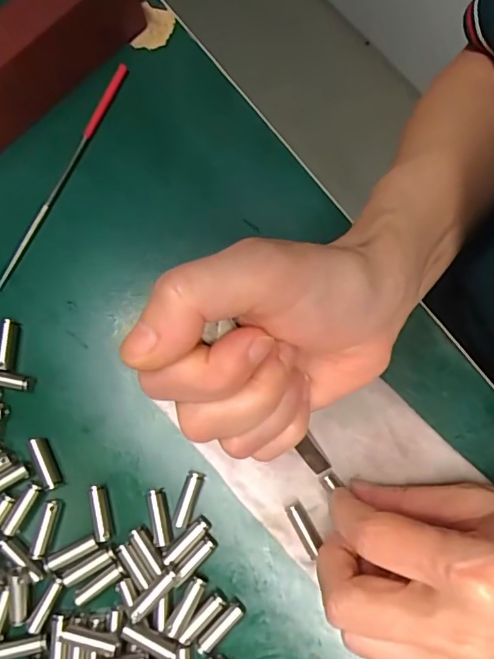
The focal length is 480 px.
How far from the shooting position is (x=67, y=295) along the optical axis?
0.243 metres

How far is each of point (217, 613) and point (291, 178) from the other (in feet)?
0.695

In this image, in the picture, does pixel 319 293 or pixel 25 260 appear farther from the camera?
pixel 25 260

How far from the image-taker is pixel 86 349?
23.8 centimetres

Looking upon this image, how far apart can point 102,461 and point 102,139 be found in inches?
6.61

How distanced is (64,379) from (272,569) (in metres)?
0.134

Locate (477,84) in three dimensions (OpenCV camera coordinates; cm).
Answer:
(12.1, -12.9, 25.4)

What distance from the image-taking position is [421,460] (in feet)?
0.693

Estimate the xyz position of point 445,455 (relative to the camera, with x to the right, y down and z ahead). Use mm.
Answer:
(90, 58, 213)

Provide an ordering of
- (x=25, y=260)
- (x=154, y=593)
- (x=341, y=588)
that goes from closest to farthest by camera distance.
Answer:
1. (x=341, y=588)
2. (x=154, y=593)
3. (x=25, y=260)

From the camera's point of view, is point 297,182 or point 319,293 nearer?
point 319,293

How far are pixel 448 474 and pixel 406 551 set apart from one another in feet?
0.216

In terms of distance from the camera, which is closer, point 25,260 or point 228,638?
point 228,638

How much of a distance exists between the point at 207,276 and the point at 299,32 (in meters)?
0.588

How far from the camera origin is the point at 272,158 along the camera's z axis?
258 millimetres

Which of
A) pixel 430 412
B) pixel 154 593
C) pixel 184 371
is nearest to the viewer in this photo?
pixel 184 371

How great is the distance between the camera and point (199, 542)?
8.31 inches

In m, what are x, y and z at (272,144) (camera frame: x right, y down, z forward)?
(0.014, -0.098, 0.259)

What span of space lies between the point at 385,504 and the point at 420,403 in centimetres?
5.6

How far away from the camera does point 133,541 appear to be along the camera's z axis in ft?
0.693

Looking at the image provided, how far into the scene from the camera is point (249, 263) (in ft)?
0.449

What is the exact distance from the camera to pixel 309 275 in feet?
0.467

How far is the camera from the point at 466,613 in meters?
0.143
